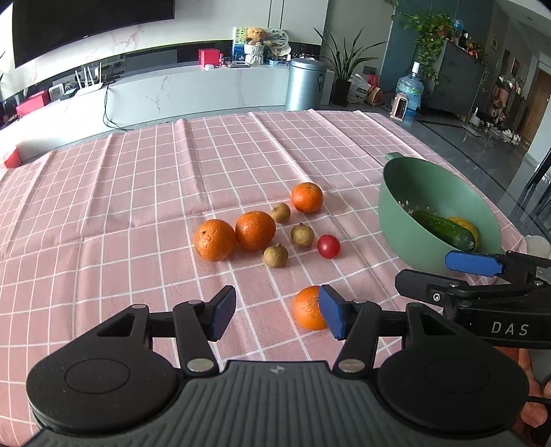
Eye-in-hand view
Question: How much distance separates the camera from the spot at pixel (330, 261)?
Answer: 0.298 metres

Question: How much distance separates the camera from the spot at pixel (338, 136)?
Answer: 0.546 metres

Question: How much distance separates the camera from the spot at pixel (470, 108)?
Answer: 2.517 metres

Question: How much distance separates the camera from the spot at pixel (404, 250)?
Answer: 0.277 metres

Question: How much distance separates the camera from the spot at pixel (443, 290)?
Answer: 0.127 metres

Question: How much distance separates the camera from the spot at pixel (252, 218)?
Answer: 0.276 metres

